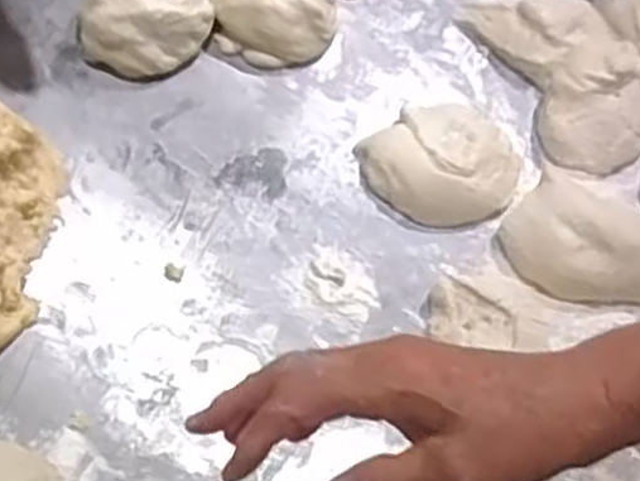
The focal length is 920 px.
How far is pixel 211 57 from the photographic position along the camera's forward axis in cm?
69.6

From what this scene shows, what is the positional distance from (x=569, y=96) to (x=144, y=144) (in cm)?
31.0

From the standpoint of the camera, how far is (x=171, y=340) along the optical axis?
23.33 inches

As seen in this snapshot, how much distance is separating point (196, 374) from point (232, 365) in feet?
0.08

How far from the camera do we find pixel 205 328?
59.8 cm

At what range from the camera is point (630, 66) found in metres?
0.69

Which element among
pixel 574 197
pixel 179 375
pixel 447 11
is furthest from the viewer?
pixel 447 11

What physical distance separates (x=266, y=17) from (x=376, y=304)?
0.753ft

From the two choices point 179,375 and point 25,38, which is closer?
point 179,375

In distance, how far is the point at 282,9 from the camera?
2.225ft

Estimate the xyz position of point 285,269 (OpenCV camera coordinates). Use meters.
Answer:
(-0.024, 0.020, 0.624)

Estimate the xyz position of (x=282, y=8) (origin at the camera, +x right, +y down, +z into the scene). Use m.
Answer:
(-0.028, -0.169, 0.677)

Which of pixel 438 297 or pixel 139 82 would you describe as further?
pixel 139 82

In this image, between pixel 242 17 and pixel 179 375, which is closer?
pixel 179 375

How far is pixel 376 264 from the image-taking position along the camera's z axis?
2.069ft

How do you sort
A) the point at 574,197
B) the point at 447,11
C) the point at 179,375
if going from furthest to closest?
the point at 447,11
the point at 574,197
the point at 179,375

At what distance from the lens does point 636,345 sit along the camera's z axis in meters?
0.38

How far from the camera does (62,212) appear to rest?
0.63 meters

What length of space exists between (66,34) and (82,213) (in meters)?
0.16

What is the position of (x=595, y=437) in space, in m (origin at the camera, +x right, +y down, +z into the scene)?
(0.109, 0.078, 0.366)

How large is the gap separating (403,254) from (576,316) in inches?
4.84

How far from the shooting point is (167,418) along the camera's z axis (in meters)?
0.57

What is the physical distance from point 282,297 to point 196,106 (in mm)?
166
